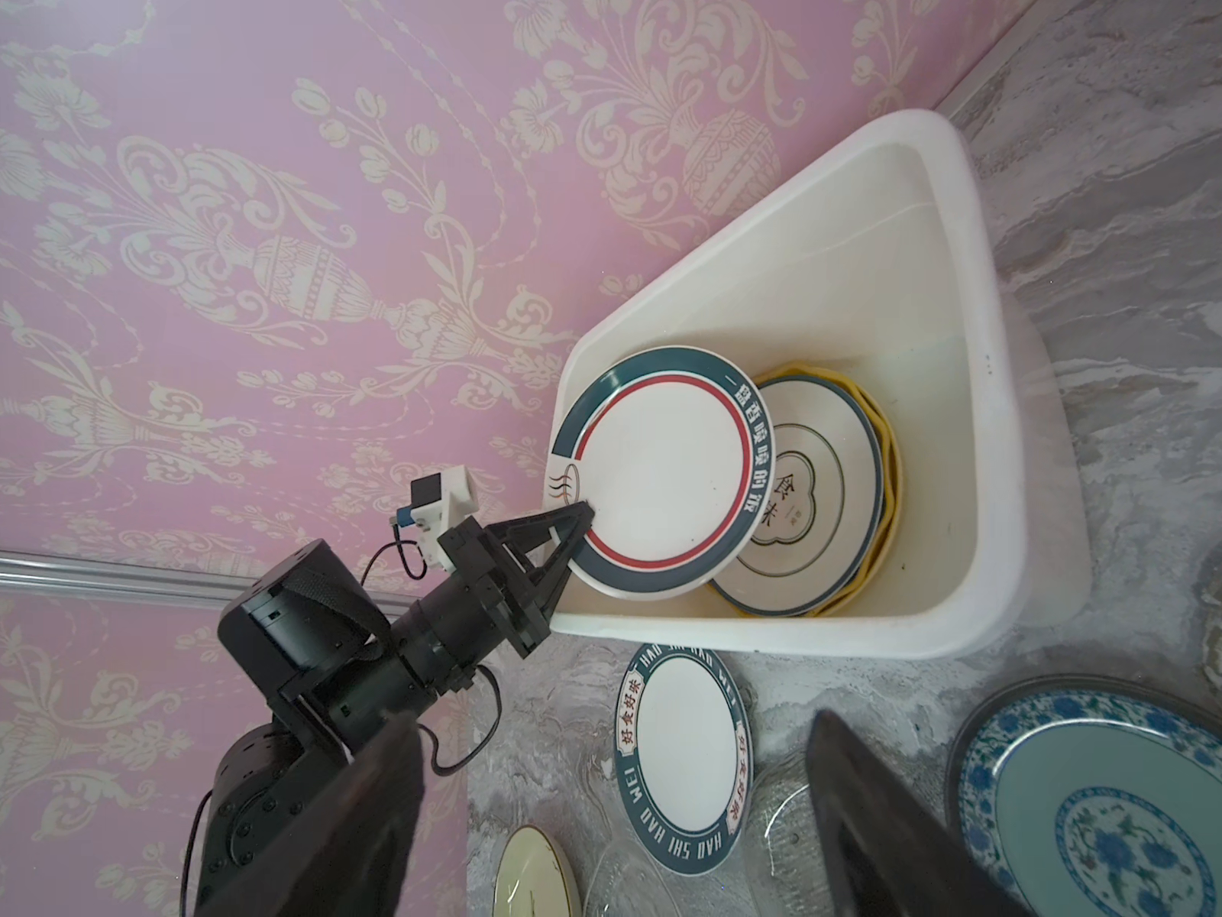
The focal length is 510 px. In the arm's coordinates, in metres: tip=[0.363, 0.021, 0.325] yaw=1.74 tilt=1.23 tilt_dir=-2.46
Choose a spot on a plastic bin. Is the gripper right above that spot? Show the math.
Plastic bin: pixel (848, 278)
Spot straight below the gripper: (1117, 752)
Offset right in the image ~ -0.016 m
Offset up in the image ~ 0.243 m
Image right, in the arm's axes = (cos(yaw), sin(yaw)) = (cos(1.74), sin(1.74)) = (-0.168, 0.986)
Image up, in the arm's axes = (-sin(yaw), cos(yaw)) = (-0.986, -0.168)
Move = offset right * image right + offset up * image up = -0.016 * (-0.168, 0.986) + 0.243 * (-0.986, -0.168) = (-0.237, -0.057) m
Goal = tip + move = (0.363, 0.021) + (-0.237, -0.057) = (0.126, -0.036) m
Length of the move = sqrt((-0.237)**2 + (-0.057)**2) = 0.244 m
Lined up (within 0.02 m)? 0.244 >= 0.02, so no
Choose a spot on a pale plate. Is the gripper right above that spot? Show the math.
Pale plate: pixel (664, 437)
Spot straight below the gripper: (1117, 752)
Offset right in the image ~ -0.162 m
Offset up in the image ~ 0.195 m
Image right, in the arm's axes = (cos(yaw), sin(yaw)) = (cos(1.74), sin(1.74)) = (-0.168, 0.986)
Image up, in the arm's axes = (-sin(yaw), cos(yaw)) = (-0.986, -0.168)
Move = offset right * image right + offset up * image up = -0.162 * (-0.168, 0.986) + 0.195 * (-0.986, -0.168) = (-0.165, -0.192) m
Goal = tip + move = (0.363, 0.021) + (-0.165, -0.192) = (0.198, -0.171) m
Length of the move = sqrt((-0.165)**2 + (-0.192)**2) = 0.253 m
Lined up (within 0.02 m)? 0.253 >= 0.02, so no
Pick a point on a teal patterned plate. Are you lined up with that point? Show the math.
Teal patterned plate: pixel (1123, 810)
Spot straight below the gripper: (1117, 752)
Offset right in the image ~ -0.007 m
Offset up in the image ~ -0.023 m
Image right, in the arm's axes = (cos(yaw), sin(yaw)) = (cos(1.74), sin(1.74)) = (-0.168, 0.986)
Image up, in the arm's axes = (-sin(yaw), cos(yaw)) = (-0.986, -0.168)
Move = offset right * image right + offset up * image up = -0.007 * (-0.168, 0.986) + (-0.023) * (-0.986, -0.168) = (0.024, -0.003) m
Goal = tip + move = (0.363, 0.021) + (0.024, -0.003) = (0.387, 0.018) m
Length of the move = sqrt(0.024**2 + (-0.003)**2) = 0.024 m
Lined up (within 0.02 m)? 0.024 >= 0.02, so no
